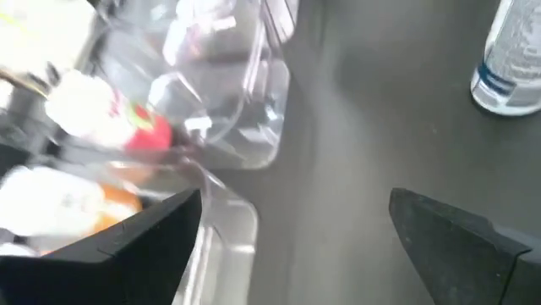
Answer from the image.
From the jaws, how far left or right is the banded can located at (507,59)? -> Right by 14.5 centimetres
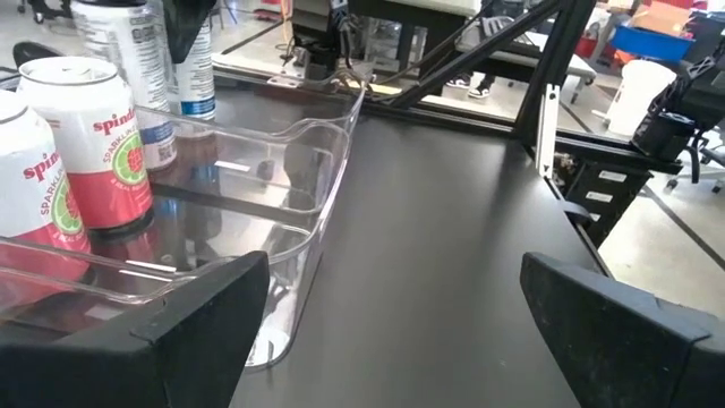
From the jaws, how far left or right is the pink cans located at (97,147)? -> Left by 20.7 centimetres
